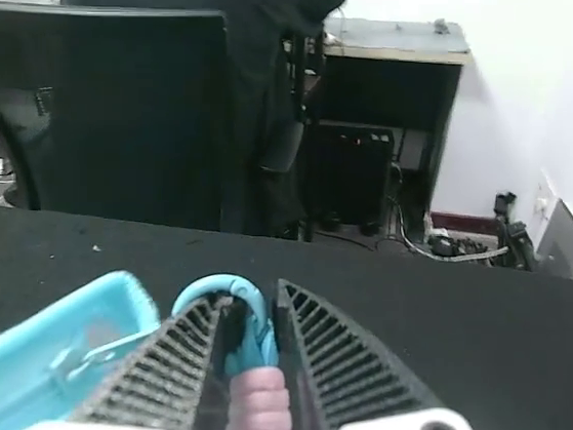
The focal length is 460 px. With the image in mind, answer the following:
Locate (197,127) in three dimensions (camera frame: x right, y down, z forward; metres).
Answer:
(-0.127, -0.124, 0.663)

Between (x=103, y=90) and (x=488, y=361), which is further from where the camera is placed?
(x=103, y=90)

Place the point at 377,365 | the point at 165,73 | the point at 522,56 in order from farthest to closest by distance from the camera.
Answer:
the point at 522,56 → the point at 165,73 → the point at 377,365

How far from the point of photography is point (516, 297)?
1.119ft

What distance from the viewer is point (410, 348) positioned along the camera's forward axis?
0.308 m

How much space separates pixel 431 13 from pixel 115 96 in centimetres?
110.4

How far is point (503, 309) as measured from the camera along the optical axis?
33.2 cm

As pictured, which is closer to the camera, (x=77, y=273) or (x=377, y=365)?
(x=377, y=365)

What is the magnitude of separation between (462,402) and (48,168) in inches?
26.58

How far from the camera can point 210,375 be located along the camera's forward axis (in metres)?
0.101

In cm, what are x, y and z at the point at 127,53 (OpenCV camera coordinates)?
(-20.3, -20.6, 60.2)

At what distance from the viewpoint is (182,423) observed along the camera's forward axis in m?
0.084

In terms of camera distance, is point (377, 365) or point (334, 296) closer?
point (377, 365)

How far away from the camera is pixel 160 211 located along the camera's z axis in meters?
0.753

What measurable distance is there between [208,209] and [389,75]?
84.4cm

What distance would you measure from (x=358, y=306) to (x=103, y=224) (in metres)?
0.248

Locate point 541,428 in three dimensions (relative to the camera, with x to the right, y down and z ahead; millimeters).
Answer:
(144, 120, 260)

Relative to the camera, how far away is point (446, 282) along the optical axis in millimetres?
356

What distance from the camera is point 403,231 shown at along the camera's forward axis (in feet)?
4.724

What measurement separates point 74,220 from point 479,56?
1285 millimetres

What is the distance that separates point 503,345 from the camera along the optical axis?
0.307 meters

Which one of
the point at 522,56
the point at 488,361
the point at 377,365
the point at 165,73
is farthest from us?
the point at 522,56

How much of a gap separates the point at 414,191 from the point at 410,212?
11.2 cm
